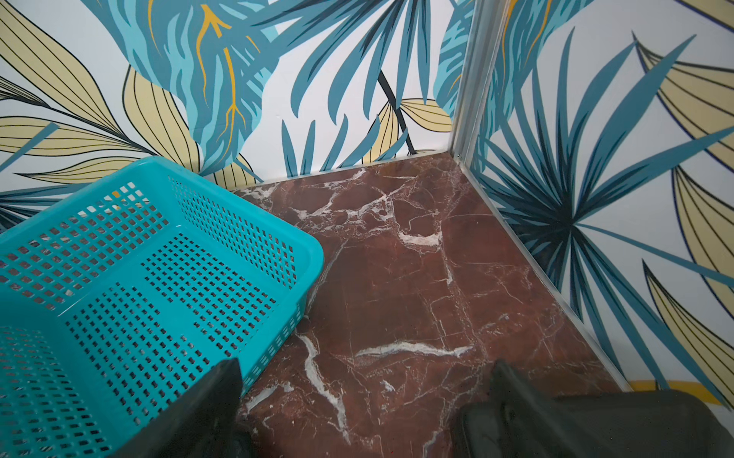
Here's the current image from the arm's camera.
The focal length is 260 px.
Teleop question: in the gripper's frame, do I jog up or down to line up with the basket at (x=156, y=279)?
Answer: down
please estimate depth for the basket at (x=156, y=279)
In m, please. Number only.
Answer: 0.374
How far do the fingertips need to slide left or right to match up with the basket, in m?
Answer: 0.298 to the left
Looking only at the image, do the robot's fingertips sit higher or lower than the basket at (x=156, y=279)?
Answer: lower
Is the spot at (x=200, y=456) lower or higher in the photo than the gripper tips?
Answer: lower
